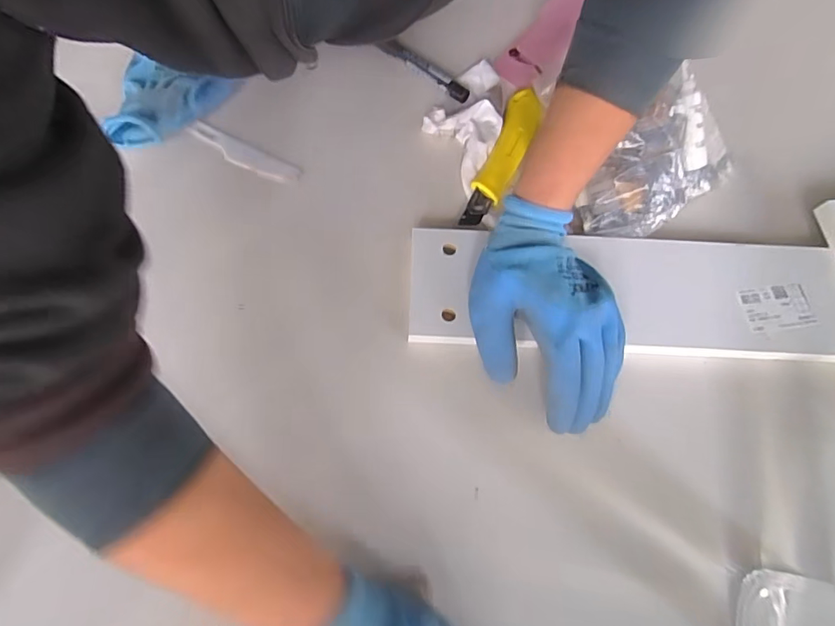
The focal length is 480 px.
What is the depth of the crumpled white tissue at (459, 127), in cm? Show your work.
Opposite edges: (484, 59), (465, 198)
Physical size across the view: about 13.4 cm
Apparent size = sqrt((484 - 465)^2 + (198 - 59)^2) = 140 px
Distance = focal length * physical size / apparent size = 480 * 13.4 / 140 = 45.9 cm
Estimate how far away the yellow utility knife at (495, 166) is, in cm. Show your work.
Opposite edges: (533, 89), (473, 228)
Physical size across the view: about 14.1 cm
Apparent size = sqrt((533 - 473)^2 + (228 - 89)^2) = 151 px
Distance = focal length * physical size / apparent size = 480 * 14.1 / 151 = 44.8 cm
